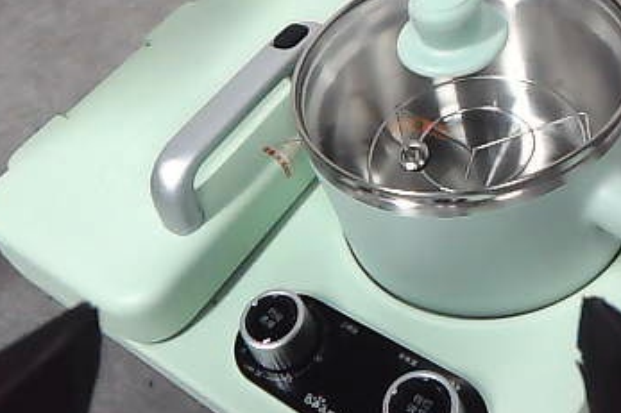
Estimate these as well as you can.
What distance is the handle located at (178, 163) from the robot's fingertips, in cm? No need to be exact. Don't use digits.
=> Twenty-nine centimetres
